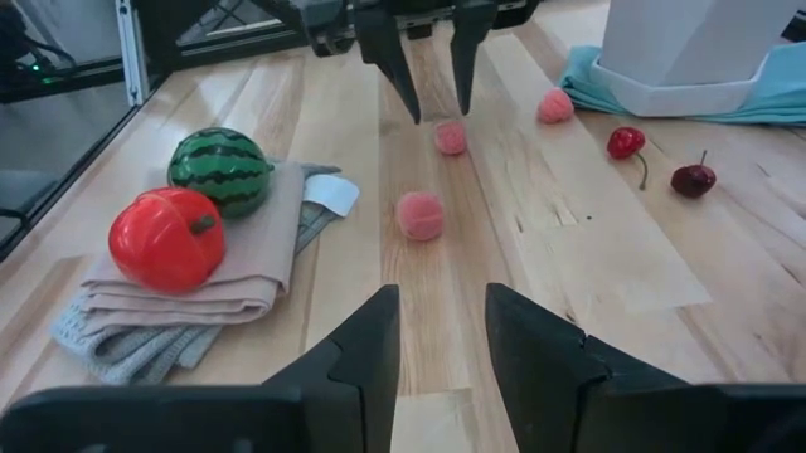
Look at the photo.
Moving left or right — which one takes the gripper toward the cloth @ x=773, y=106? right
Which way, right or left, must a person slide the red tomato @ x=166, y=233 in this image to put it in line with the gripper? right
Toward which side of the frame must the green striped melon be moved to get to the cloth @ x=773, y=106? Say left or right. right
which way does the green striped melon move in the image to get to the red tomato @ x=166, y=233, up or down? down
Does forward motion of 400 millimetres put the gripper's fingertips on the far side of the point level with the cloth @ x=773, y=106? yes
